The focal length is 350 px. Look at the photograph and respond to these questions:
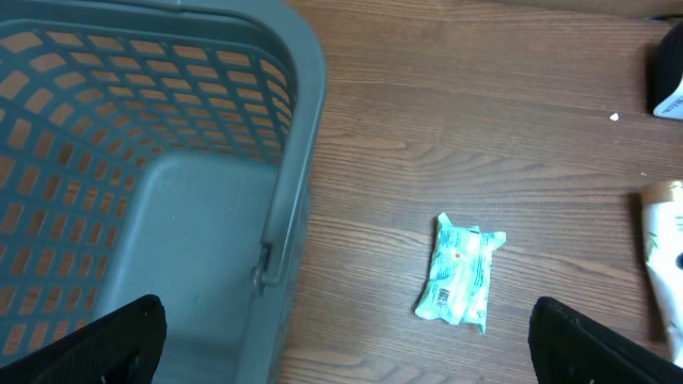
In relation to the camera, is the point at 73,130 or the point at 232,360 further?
the point at 232,360

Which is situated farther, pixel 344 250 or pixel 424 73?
pixel 424 73

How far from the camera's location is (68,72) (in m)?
0.29

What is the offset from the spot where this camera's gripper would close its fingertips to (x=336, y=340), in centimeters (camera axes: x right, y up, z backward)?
(-0.8, -14.6, -32.6)

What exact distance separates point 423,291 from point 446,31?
385mm

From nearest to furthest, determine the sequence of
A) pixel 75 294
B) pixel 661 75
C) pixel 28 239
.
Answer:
pixel 28 239 → pixel 75 294 → pixel 661 75

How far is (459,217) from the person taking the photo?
0.45m

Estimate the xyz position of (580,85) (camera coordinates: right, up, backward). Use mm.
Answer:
(336, 153, -489)

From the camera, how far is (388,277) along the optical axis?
1.432 ft

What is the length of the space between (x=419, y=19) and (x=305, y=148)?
17.56 inches

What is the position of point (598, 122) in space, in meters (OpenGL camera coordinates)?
(0.350, 0.099, -0.473)

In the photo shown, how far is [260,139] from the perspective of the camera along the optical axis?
394 mm

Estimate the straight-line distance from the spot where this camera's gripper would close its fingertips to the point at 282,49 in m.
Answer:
0.17

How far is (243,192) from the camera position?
0.46 metres

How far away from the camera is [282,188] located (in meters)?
0.18

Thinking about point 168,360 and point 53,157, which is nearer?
point 53,157

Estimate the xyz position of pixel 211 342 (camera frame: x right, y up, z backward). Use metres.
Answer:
(-0.161, -0.182, -0.419)

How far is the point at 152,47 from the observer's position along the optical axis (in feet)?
0.84

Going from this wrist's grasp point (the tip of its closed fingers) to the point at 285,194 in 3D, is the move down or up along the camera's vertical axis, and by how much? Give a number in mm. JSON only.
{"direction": "up", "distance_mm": 33}

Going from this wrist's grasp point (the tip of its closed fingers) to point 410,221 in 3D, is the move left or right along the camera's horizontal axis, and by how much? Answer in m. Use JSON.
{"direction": "right", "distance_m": 0.087}

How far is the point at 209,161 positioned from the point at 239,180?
0.05 metres

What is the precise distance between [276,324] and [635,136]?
53.9cm

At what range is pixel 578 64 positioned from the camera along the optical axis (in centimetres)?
49.8

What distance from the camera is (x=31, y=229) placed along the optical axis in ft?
1.05

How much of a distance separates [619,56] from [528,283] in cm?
36.2

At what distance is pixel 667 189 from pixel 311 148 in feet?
1.51

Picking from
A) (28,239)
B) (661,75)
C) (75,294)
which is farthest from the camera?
(661,75)
